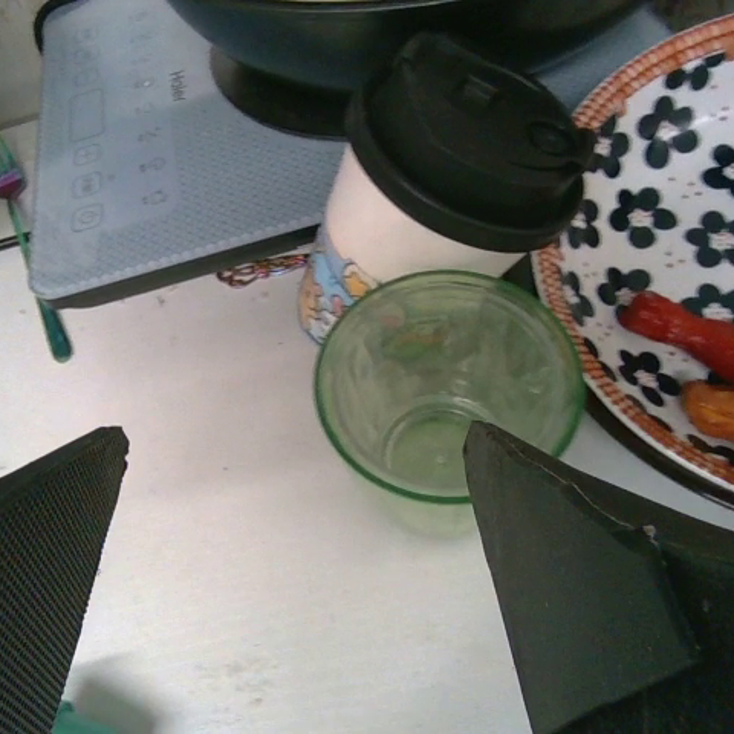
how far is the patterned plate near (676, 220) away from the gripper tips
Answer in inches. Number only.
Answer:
8.6
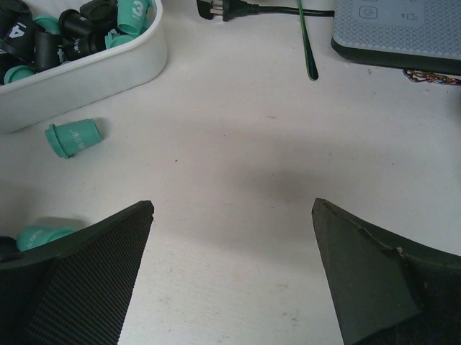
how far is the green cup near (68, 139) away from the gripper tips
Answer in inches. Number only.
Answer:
7.8
